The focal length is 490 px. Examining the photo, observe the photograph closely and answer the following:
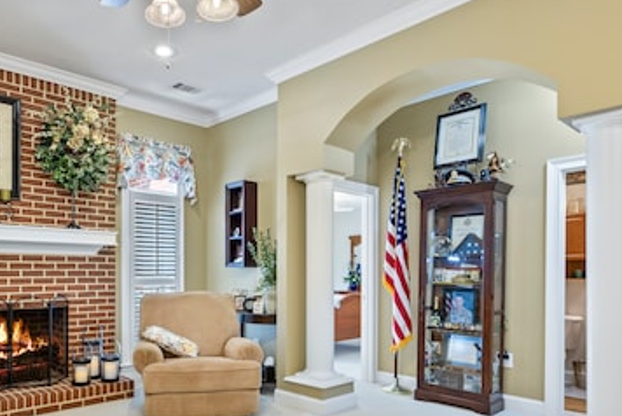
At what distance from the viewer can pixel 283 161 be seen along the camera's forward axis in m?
4.44

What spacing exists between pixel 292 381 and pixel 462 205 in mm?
2154

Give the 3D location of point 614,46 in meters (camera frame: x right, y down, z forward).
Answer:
(1.50, -0.80, 2.98)

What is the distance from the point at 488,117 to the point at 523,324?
5.97 ft

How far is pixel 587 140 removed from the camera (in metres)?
3.10

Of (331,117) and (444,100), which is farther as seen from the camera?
(444,100)

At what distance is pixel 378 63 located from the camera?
3.91 metres

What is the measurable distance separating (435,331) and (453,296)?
13.9 inches

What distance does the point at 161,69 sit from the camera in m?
4.47

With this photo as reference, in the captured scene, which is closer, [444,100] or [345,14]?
[345,14]

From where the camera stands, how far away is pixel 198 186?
5.74m

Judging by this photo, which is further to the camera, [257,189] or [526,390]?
[257,189]

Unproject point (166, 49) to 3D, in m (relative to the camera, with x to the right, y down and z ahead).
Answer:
(-1.19, -1.27, 3.99)

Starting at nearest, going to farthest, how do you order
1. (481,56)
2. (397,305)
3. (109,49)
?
1. (481,56)
2. (109,49)
3. (397,305)

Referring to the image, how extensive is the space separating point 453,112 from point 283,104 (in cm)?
159

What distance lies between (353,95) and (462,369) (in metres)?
2.54

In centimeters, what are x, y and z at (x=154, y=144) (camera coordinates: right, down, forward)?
(-171, -69, 520)

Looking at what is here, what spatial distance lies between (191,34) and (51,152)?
66.2 inches

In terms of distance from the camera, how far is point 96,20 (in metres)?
3.53

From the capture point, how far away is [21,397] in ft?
11.0

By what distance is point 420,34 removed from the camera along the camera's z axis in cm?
371

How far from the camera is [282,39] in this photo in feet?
13.1

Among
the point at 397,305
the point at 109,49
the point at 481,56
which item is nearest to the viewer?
the point at 481,56
